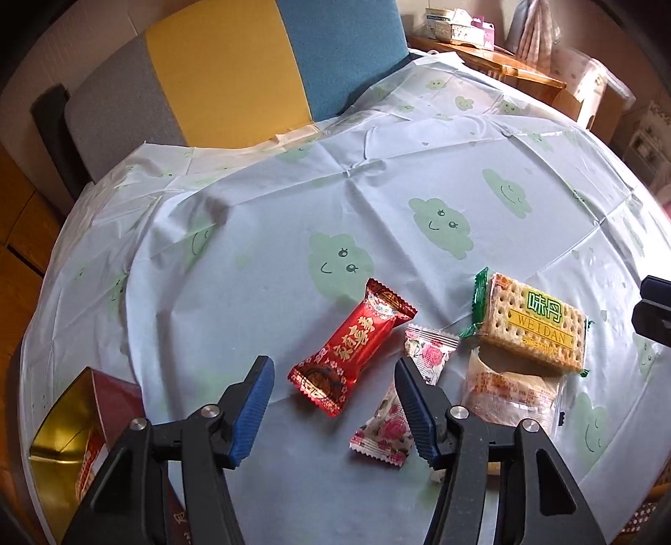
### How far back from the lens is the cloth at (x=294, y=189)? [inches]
8.7 in

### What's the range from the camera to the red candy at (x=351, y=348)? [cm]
13.9 cm

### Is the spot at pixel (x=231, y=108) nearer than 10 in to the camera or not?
no

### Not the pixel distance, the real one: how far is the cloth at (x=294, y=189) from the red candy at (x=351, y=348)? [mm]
158 mm

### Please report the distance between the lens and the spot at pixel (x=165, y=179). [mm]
376 mm

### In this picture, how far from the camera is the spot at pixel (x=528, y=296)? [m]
0.137 m

